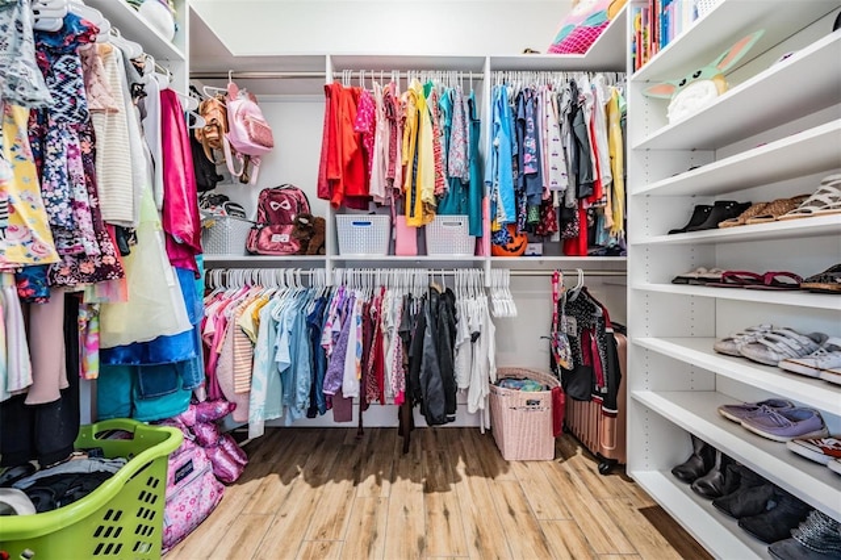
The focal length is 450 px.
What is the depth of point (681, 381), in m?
1.60
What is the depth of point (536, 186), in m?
1.76
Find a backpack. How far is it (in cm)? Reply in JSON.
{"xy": [188, 490], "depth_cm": 140.5}
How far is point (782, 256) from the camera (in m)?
1.38
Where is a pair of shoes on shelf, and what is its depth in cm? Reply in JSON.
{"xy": [777, 420], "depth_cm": 126.3}
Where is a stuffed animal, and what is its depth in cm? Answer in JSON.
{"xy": [701, 82], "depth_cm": 134.2}
